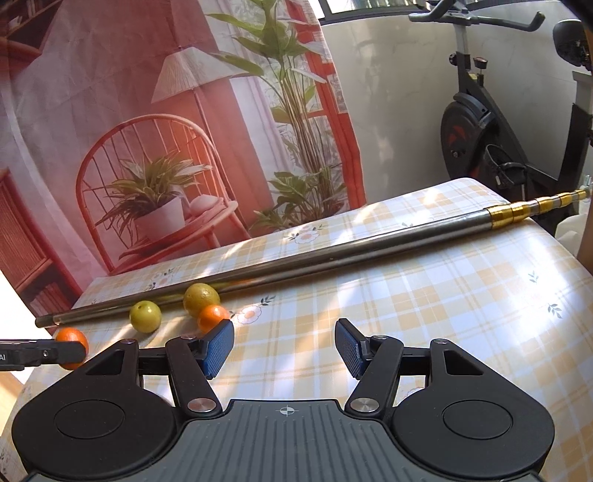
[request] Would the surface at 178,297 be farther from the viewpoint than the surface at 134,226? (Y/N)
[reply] N.
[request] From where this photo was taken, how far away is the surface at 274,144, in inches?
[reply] 30.8
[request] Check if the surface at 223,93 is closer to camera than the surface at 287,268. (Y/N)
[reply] N.
